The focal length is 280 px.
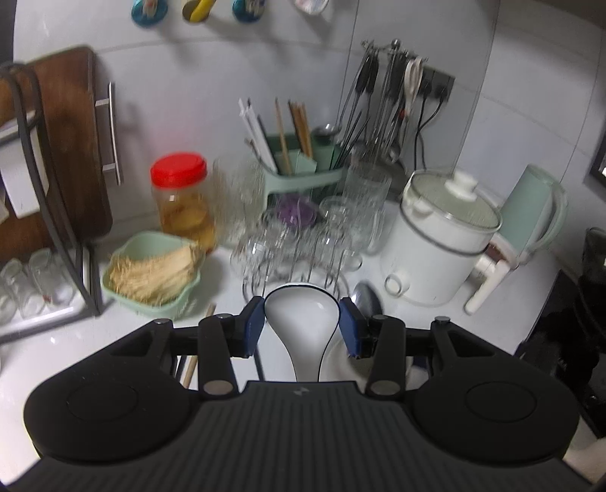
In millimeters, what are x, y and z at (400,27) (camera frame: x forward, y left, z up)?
(491, -224, 481)

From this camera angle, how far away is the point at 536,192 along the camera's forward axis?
1.656 ft

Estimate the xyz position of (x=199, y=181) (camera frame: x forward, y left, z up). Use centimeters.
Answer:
(40.0, 15.4, 8.4)

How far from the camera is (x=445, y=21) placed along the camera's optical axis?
1.726 feet

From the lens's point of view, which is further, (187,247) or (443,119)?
(443,119)

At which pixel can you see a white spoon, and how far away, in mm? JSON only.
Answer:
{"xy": [301, 322], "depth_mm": 146}

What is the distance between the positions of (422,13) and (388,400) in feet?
2.540

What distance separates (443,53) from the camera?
596mm

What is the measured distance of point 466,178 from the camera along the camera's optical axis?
14.85 inches

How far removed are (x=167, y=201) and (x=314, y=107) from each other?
334 millimetres

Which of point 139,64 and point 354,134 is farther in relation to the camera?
point 354,134

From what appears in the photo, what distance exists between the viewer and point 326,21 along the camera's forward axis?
1.362 ft

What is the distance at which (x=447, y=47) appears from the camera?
0.589 m

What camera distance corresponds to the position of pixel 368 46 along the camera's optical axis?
0.443m

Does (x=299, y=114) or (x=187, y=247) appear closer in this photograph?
(x=187, y=247)

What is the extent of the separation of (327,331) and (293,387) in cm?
8.3

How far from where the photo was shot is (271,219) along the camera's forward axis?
38.3 centimetres

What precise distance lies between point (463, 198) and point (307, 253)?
0.257 m
